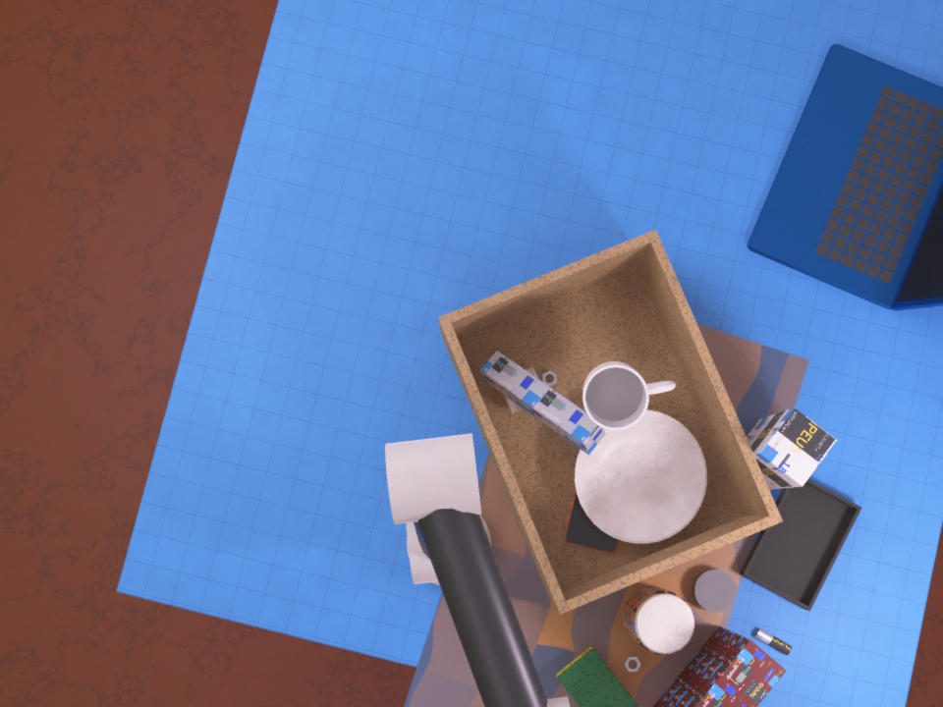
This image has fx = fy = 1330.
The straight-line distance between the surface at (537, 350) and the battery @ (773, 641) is 0.5m.
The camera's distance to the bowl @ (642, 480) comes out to 1.8m.
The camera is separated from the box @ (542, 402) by 1.7m.
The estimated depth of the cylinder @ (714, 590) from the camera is 1.8m.
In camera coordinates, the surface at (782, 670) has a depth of 1.6m.
